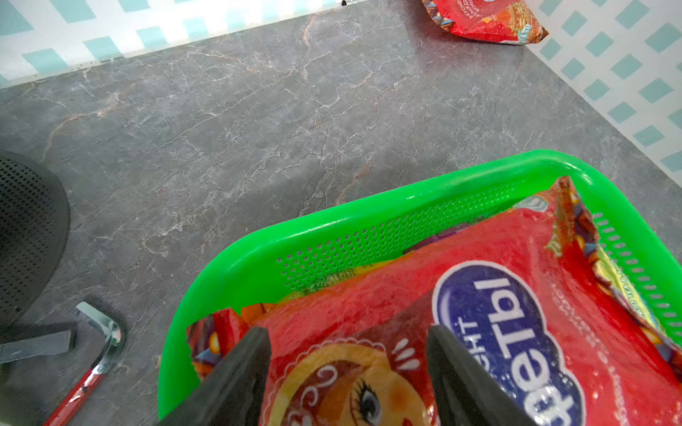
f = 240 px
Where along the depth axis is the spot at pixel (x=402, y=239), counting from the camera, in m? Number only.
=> 0.208
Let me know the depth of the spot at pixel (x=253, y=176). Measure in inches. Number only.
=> 10.8
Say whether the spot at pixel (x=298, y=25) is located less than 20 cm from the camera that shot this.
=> No
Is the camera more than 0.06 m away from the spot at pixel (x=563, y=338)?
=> Yes
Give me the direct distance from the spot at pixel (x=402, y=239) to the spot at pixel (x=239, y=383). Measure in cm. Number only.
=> 16.1
